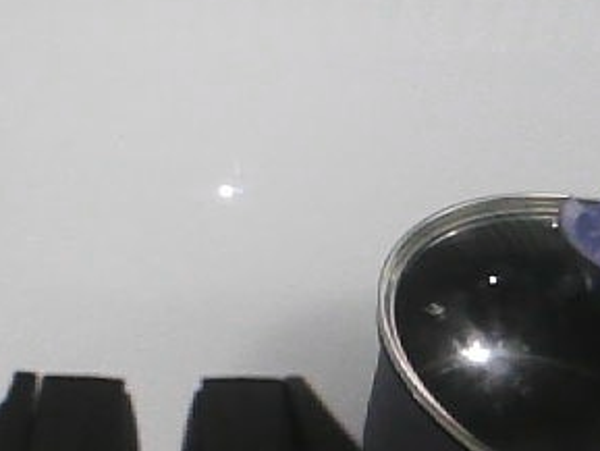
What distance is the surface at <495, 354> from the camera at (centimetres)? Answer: Roughly 37.6 centimetres from the viewpoint.
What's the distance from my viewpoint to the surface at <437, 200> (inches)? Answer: I'd estimate 23.9 inches.
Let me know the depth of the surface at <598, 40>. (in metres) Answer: That's 0.786 metres.
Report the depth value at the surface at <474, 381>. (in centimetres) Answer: About 36.7 centimetres.
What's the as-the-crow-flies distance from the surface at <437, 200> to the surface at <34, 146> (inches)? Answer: Roughly 9.5 inches in a straight line.
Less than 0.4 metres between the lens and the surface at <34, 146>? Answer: nope
